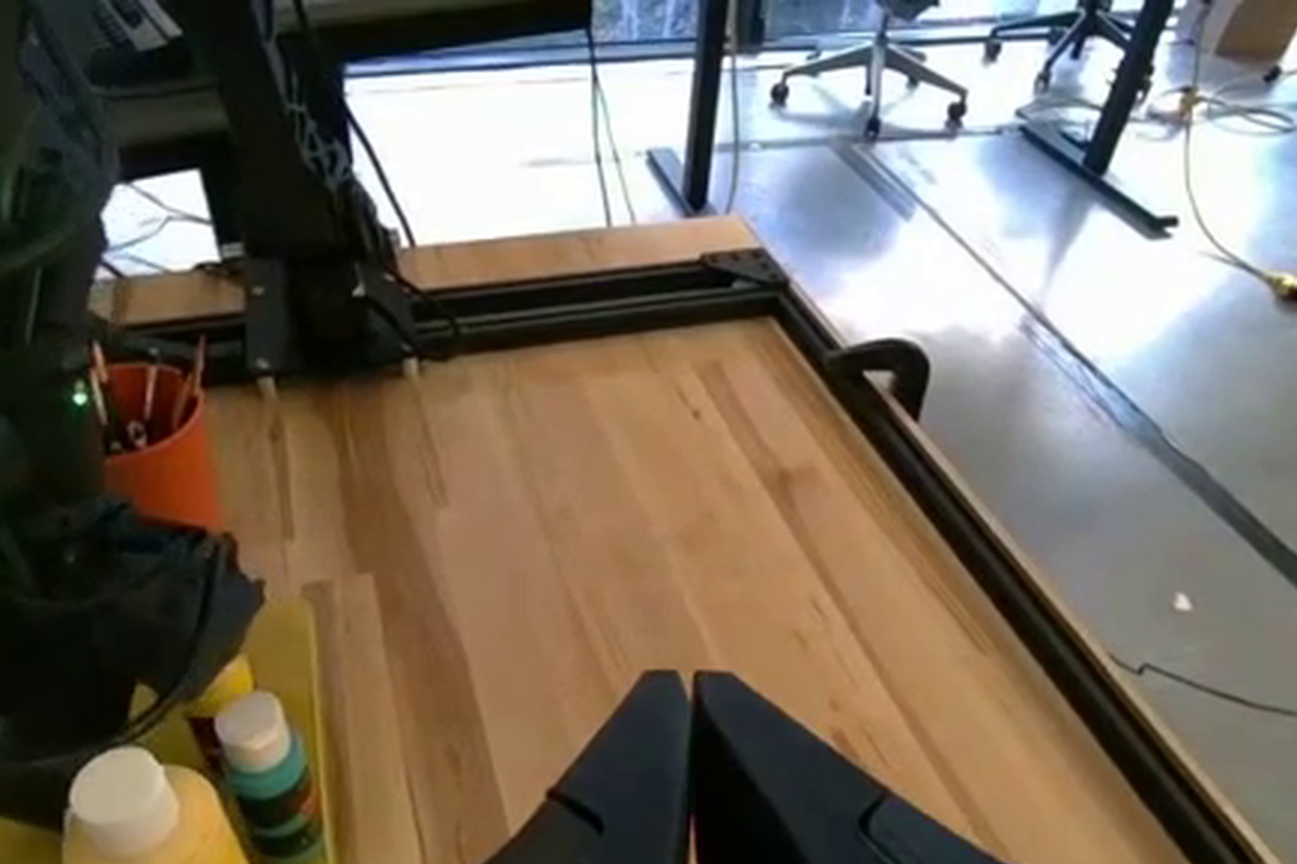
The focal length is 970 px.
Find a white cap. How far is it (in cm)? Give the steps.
Position in the image: (121, 790)
Edge pixels: (99, 758), (146, 852)
Apparent size = sqrt((146 - 99)^2 + (852 - 758)^2) = 105 px
True size: about 3.3 cm
Depth = focal length * true size / apparent size = 970 * 3.3 / 105 = 30.5 cm
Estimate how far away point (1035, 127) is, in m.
3.355
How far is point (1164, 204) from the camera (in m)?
2.979
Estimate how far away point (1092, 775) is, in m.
0.508
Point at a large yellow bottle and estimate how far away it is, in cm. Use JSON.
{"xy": [153, 853], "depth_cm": 30.7}
